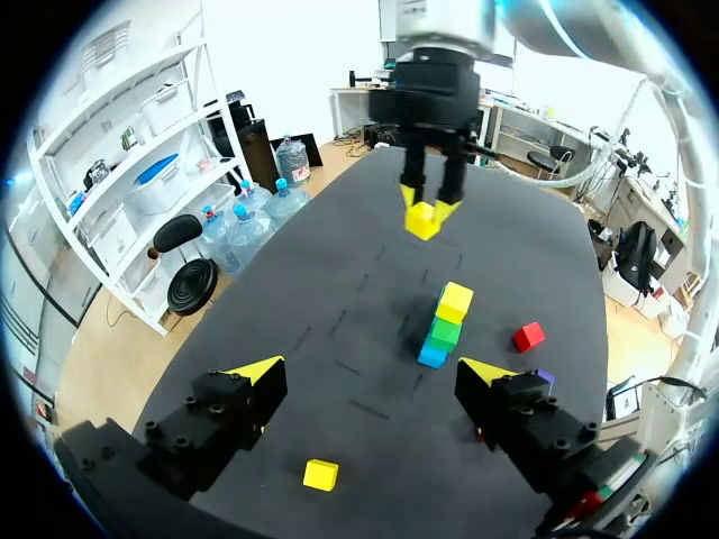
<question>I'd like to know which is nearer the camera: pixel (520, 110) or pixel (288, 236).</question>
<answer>pixel (288, 236)</answer>
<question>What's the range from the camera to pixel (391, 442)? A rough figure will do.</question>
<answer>9 inches</answer>
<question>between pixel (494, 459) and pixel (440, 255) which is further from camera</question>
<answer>pixel (440, 255)</answer>
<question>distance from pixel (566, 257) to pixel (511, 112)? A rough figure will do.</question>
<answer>102 inches</answer>
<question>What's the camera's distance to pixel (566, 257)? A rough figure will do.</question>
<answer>15 inches</answer>
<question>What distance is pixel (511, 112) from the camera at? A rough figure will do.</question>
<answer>72 inches</answer>
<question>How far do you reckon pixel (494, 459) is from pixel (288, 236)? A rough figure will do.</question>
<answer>20 inches</answer>
